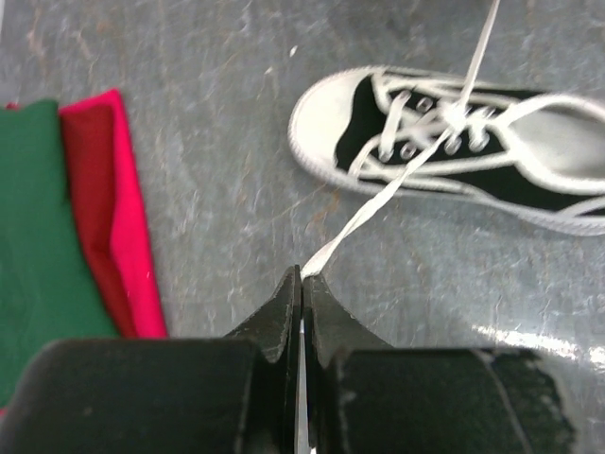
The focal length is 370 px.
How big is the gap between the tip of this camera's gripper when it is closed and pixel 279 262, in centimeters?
17.4

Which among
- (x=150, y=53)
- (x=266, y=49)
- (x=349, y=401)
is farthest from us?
(x=150, y=53)

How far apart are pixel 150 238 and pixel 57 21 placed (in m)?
0.263

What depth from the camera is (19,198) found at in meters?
0.320

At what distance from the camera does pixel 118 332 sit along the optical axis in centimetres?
32.4

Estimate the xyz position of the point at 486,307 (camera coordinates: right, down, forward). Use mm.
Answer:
(135, 60, 279)

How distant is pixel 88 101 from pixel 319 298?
14.66 inches

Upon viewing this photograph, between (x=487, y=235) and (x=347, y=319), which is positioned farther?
(x=487, y=235)

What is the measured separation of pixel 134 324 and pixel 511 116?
33.7cm

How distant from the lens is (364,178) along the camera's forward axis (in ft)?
0.852

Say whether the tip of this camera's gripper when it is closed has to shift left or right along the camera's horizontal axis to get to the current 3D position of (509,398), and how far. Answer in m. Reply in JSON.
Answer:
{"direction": "right", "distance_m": 0.018}

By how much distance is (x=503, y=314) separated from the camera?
276mm

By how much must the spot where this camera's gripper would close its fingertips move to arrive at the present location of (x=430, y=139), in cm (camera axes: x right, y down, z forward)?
(7.8, -7.4, 8.0)

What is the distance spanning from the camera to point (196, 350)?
3.3 centimetres

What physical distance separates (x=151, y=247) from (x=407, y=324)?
24.3 cm

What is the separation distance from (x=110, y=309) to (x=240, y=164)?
0.174 metres

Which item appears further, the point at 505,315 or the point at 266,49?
the point at 266,49

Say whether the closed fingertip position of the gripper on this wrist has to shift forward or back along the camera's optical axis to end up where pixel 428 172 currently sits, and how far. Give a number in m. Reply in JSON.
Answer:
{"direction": "forward", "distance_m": 0.082}

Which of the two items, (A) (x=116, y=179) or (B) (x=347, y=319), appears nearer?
(B) (x=347, y=319)

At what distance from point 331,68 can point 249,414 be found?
321 mm

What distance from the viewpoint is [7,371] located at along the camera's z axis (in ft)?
1.021

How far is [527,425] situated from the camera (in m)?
0.029

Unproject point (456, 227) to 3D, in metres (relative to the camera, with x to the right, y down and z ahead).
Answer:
(0.115, -0.001, 0.287)

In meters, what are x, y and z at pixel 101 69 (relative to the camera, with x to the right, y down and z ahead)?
(-0.212, -0.163, 0.376)

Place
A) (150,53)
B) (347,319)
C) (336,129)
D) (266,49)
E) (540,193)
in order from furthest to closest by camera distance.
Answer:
(150,53)
(266,49)
(336,129)
(540,193)
(347,319)

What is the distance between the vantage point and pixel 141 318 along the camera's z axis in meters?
0.336

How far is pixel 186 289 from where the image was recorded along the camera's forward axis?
34.2cm
